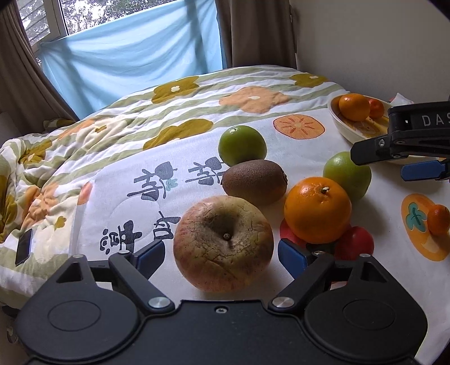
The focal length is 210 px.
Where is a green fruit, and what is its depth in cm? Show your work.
Pixel: (242, 144)
Endpoints: (217, 149), (264, 139)
Apparent size = sqrt((264 - 217)^2 + (149 - 139)^2) = 48 px
Actual size ≈ 5.6 cm
Depth = focal length * actual size / apparent size = 210 * 5.6 / 48 = 24.5 cm
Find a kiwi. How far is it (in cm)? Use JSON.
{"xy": [254, 181], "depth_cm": 19.9}
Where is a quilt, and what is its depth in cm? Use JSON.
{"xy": [84, 140], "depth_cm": 80.5}
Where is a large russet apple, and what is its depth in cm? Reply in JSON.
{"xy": [223, 243], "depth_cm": 12.2}
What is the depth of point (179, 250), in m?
0.12
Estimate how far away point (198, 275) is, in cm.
11.6
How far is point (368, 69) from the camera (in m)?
0.73
